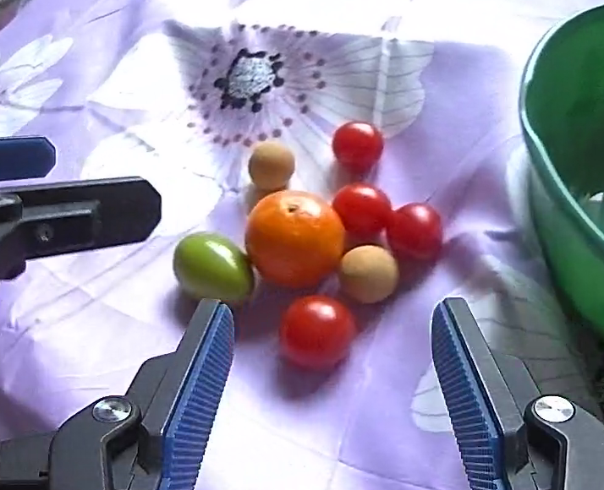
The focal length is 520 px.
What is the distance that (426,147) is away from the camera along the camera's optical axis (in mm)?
273

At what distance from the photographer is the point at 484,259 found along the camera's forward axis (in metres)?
0.199

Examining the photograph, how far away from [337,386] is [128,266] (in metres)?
0.127

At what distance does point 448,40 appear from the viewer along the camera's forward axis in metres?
0.292

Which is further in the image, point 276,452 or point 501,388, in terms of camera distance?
point 276,452

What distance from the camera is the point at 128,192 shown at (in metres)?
0.140

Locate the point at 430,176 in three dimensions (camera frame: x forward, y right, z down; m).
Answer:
(0.265, 0.067, -0.035)

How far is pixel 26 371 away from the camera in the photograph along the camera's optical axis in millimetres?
211

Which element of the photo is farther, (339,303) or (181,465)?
(339,303)

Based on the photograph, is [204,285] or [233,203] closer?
[204,285]

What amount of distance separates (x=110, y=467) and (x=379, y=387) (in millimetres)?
144

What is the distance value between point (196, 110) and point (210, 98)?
1.2cm

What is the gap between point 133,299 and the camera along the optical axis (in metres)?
0.250

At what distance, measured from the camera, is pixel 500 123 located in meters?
0.243

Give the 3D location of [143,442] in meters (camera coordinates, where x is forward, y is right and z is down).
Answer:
(0.078, -0.026, 0.032)

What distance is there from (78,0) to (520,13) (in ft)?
1.543

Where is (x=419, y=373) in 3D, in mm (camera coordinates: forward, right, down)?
(193, 44, 50)

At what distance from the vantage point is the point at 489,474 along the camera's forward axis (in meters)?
0.076

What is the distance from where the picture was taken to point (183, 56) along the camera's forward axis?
1.191ft

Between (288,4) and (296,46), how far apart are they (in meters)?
0.065

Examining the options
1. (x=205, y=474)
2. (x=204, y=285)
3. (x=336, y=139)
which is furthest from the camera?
(x=336, y=139)

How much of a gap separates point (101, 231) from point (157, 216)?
0.066ft

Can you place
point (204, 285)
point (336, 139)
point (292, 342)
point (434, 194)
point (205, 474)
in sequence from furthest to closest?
point (336, 139), point (434, 194), point (204, 285), point (292, 342), point (205, 474)
